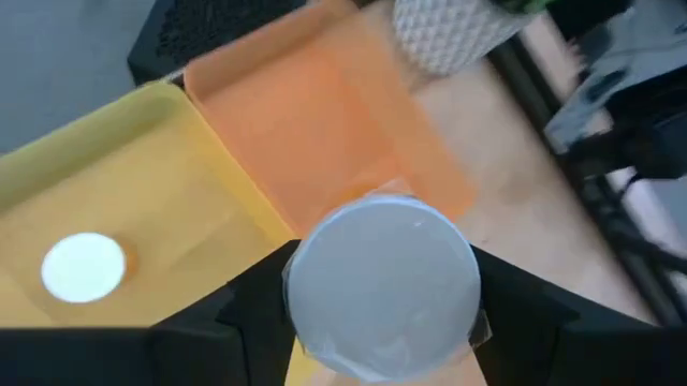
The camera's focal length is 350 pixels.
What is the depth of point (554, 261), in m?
0.504
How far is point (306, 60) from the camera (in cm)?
38.4
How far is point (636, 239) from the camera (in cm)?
52.2
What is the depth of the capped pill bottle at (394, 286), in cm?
8.3
